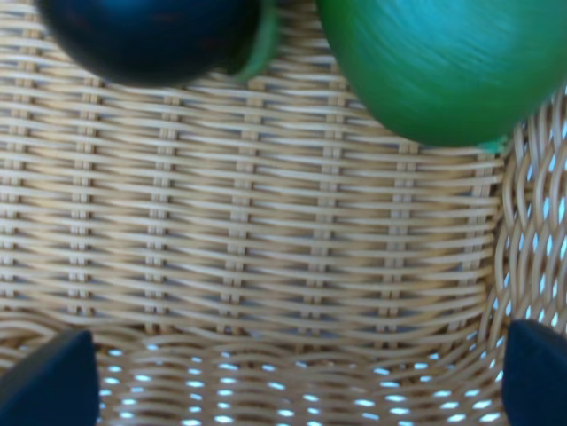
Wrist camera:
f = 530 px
**Approach-axis distance from fingertips to the orange-tan basket located at (267, 257), please. No need to be exact.**
7 centimeters more.

**What is the lateral distance, with direction, from the gripper tips to the orange-tan basket located at (267, 257)? No need to be exact.**
Looks like 1 centimeter left.

